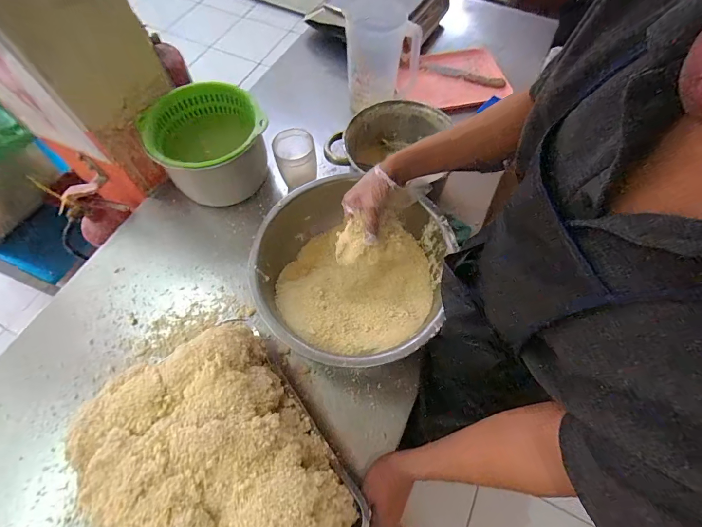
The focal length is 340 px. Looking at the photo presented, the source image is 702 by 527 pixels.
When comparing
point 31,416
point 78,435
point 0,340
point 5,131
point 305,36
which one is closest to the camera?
point 78,435

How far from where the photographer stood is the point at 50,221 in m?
1.524

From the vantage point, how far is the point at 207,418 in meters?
0.414

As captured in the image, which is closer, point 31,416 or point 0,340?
point 31,416

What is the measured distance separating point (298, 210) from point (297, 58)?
62.4 centimetres

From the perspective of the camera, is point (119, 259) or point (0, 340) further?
point (0, 340)

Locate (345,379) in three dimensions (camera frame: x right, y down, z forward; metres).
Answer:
(-0.010, 0.205, 0.594)

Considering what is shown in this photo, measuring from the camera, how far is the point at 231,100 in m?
0.740

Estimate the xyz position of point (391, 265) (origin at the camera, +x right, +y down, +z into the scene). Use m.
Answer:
(0.078, 0.004, 0.642)

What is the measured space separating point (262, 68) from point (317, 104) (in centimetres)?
154.6

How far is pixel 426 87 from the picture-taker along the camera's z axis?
947 mm

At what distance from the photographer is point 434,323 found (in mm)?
503

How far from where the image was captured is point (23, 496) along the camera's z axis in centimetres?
51.0

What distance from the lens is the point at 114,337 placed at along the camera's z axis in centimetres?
62.2

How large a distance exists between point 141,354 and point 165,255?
0.204m

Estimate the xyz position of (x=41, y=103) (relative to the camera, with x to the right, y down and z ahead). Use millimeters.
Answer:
(-536, -278, 581)

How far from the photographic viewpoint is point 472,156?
1.709 feet

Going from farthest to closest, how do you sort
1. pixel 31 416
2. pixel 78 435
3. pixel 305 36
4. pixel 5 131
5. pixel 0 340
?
pixel 0 340, pixel 5 131, pixel 305 36, pixel 31 416, pixel 78 435

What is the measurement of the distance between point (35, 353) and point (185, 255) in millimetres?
307

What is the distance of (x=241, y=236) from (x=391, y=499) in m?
0.547

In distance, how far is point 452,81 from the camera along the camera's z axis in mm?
940

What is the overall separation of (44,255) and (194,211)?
132.8cm

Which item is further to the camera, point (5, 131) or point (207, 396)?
point (5, 131)
